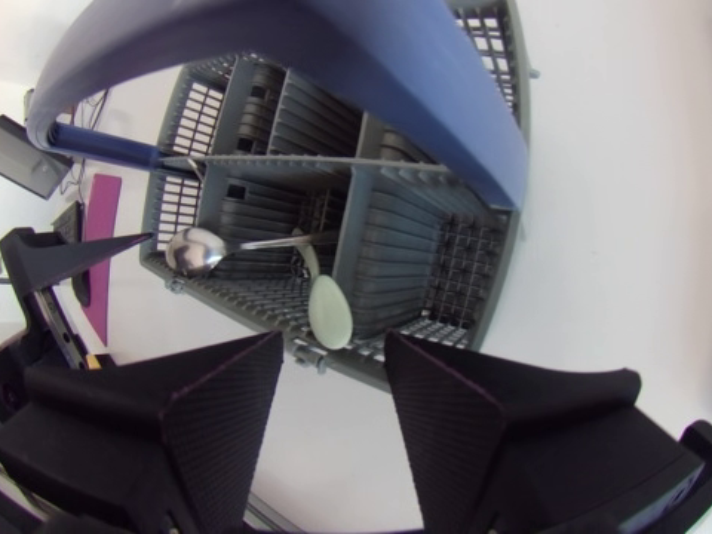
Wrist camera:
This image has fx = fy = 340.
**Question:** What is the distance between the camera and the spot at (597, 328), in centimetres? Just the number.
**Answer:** 16.6

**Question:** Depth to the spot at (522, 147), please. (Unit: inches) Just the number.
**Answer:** 2.9

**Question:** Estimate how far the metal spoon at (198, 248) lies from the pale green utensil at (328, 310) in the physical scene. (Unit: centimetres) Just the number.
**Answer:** 10.0

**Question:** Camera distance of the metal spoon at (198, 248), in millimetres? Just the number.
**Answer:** 176

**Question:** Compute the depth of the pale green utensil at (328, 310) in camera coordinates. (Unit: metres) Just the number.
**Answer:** 0.120

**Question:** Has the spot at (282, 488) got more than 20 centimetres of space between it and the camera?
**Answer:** yes

